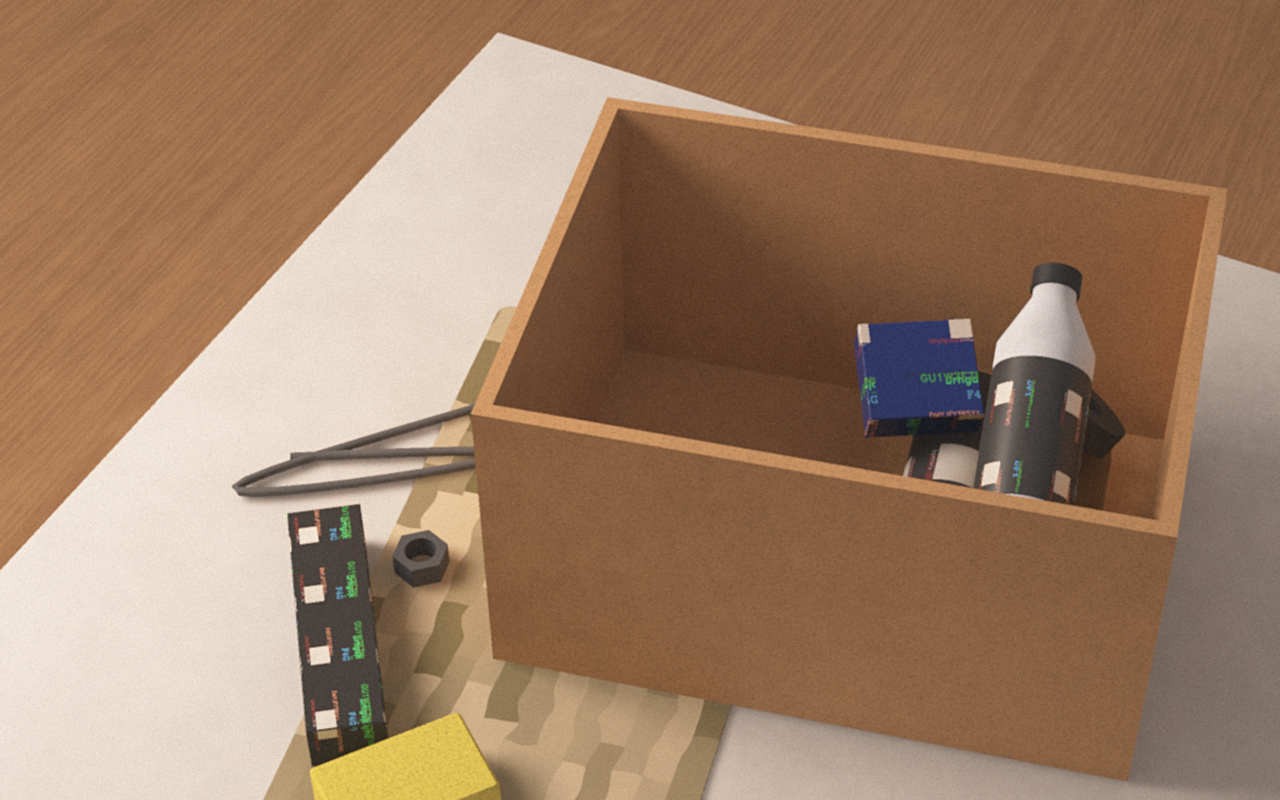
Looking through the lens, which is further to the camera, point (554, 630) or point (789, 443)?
point (789, 443)

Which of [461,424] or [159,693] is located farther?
[461,424]

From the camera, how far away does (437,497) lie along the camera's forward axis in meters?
1.687

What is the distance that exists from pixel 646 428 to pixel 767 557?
0.952 feet

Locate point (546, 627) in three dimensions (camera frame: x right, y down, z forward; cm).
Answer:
(-5.8, 14.1, 155.1)

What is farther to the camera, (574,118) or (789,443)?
(574,118)

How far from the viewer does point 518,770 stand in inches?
60.03

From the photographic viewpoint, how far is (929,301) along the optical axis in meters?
1.676

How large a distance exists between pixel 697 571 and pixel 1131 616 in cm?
25.3

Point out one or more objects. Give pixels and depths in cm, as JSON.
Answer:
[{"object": "box", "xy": [918, 378], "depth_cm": 161.1}, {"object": "nut", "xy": [419, 548], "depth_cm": 164.5}]

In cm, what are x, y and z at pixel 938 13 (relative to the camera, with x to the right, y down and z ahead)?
(40.3, -52.1, 338.2)

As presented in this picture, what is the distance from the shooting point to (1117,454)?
170.1cm

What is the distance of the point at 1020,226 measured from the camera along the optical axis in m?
1.611

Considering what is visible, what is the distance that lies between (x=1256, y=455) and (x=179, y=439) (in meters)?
0.738

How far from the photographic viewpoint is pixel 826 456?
1704mm

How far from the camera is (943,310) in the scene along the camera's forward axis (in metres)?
1.678

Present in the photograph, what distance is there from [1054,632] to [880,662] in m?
0.113

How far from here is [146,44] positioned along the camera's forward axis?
3361mm
